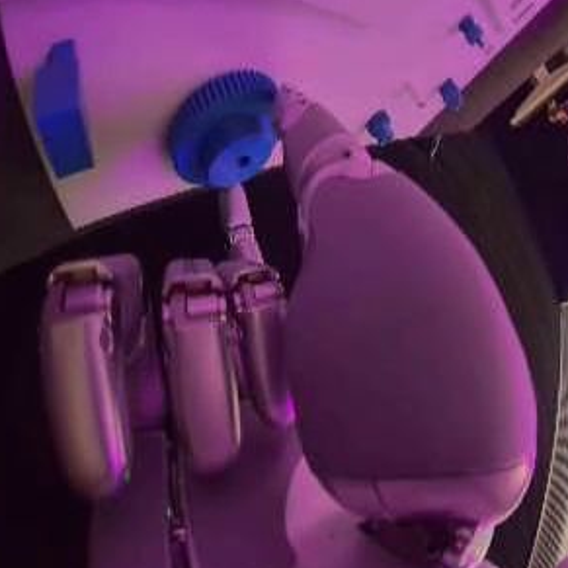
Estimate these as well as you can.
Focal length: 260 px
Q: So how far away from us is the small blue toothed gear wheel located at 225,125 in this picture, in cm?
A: 10.2 centimetres
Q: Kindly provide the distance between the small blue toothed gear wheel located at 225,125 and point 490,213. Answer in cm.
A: 166.6 centimetres
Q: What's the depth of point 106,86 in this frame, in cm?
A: 6.8 centimetres
